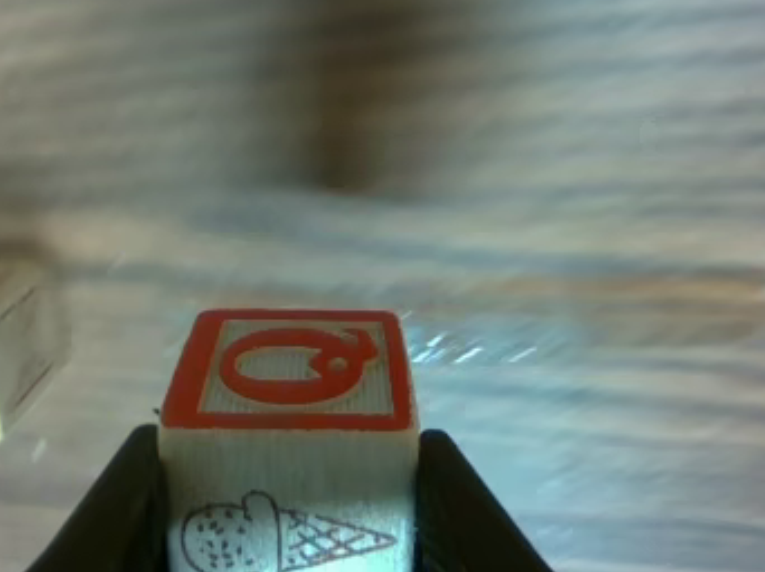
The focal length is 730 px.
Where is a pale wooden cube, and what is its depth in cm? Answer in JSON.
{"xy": [289, 407], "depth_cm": 8.2}
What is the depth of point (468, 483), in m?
0.08
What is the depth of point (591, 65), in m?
0.13
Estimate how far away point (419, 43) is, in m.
0.14
